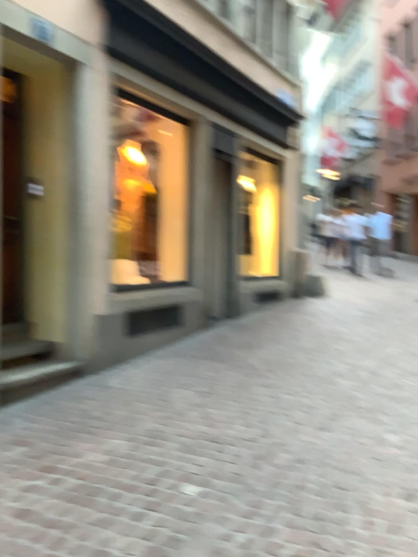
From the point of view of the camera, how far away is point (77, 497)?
8.78 ft

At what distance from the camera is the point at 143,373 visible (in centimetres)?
483

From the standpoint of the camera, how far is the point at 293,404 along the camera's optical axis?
3.92m

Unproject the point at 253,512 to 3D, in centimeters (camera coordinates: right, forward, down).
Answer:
(20, 250, 102)

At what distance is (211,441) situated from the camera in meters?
3.31

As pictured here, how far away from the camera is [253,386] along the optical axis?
4.37m

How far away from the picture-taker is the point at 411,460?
9.84ft

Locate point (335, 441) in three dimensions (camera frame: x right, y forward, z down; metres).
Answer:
(0.72, 3.26, 0.92)

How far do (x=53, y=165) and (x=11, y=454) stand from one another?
2.59 m

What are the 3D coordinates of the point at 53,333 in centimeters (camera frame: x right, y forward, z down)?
(-135, 490, 48)

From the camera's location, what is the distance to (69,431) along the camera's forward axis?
3.51 meters

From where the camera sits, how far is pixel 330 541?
226 cm

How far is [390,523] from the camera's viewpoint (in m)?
2.39

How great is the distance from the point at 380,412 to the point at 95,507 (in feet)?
6.52
